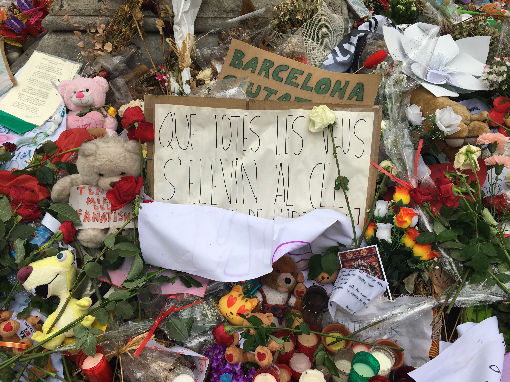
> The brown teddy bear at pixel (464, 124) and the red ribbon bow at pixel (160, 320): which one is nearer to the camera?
the red ribbon bow
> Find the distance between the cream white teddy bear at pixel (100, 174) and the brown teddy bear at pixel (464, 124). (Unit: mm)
897 millimetres
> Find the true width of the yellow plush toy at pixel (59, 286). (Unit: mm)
179 millimetres
